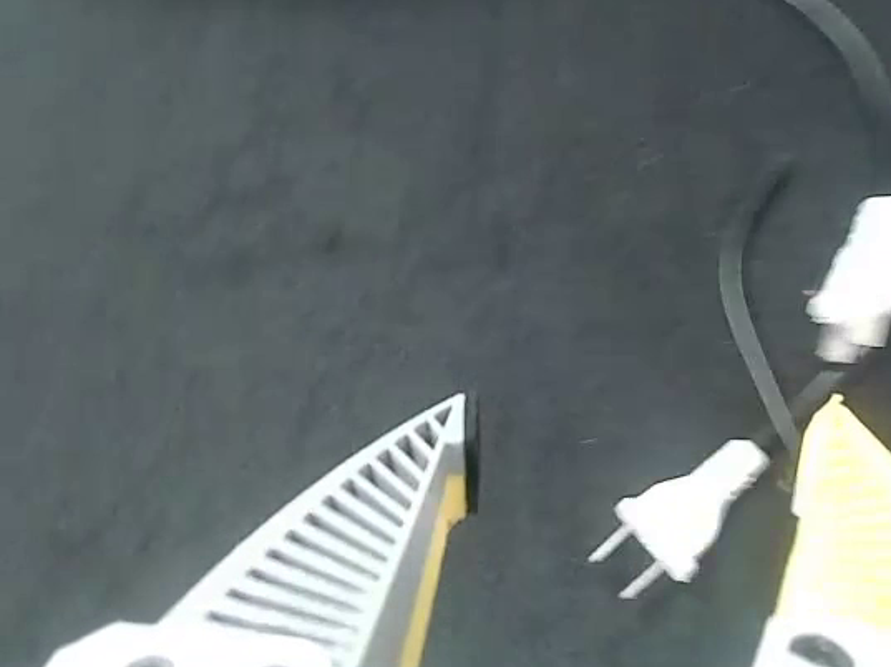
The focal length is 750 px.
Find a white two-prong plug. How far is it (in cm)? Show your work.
Position in the image: (681, 520)
Edges: (645, 493), (715, 538)
Size in the image = sqrt((715 - 645)**2 + (538 - 493)**2) = 83 px
Actual size ~ 2.2 cm
Depth = focal length * actual size / size in the image = 750 * 2.2 / 83 = 19.9 cm
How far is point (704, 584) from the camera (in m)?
0.200
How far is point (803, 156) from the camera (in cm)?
24.5
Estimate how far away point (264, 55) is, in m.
0.319
